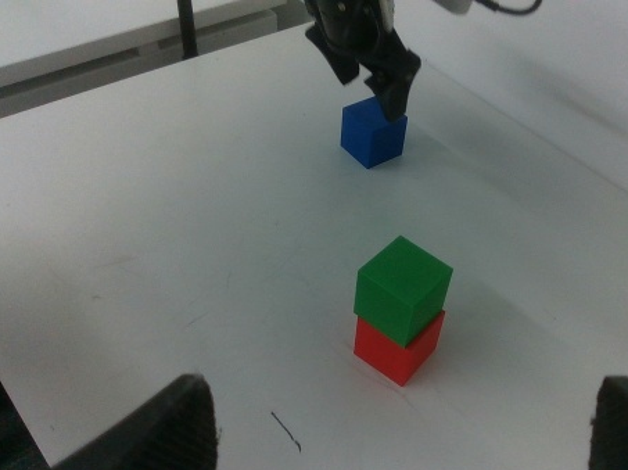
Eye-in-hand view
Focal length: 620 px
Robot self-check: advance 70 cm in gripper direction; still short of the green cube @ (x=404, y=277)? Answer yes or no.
no
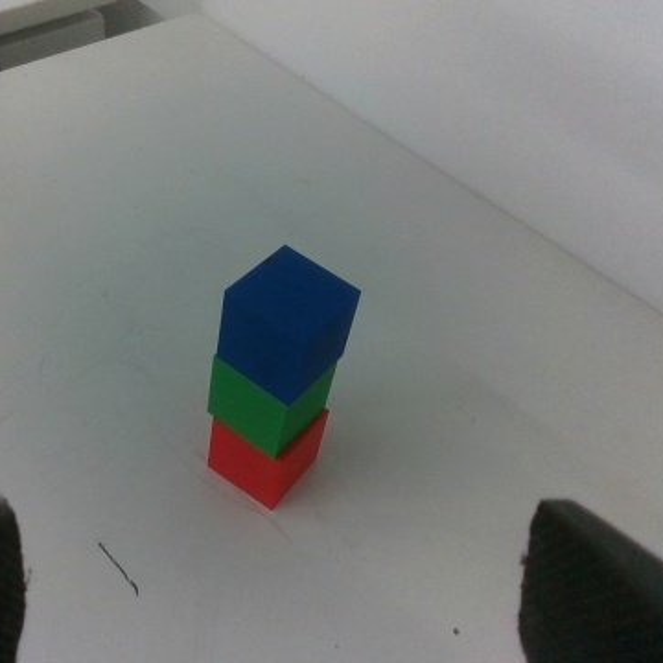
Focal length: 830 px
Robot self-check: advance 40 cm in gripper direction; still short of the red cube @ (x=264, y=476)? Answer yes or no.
no
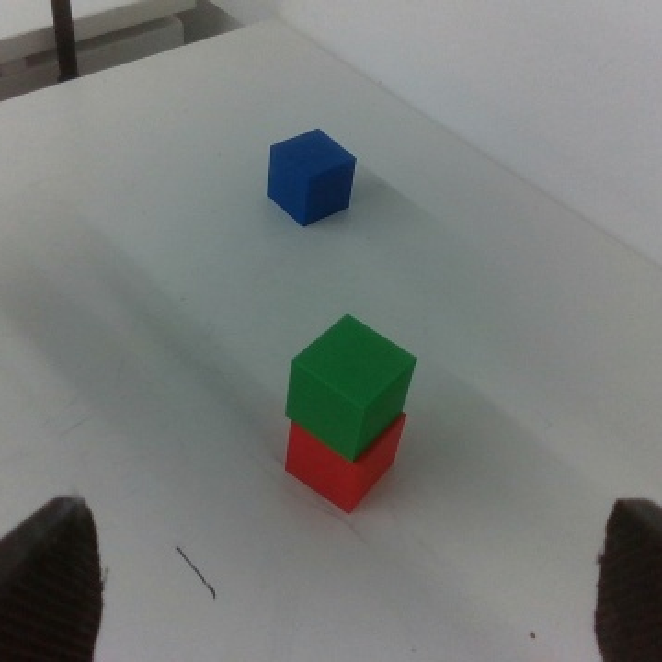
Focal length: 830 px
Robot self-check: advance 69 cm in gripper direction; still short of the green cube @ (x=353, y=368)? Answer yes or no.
no
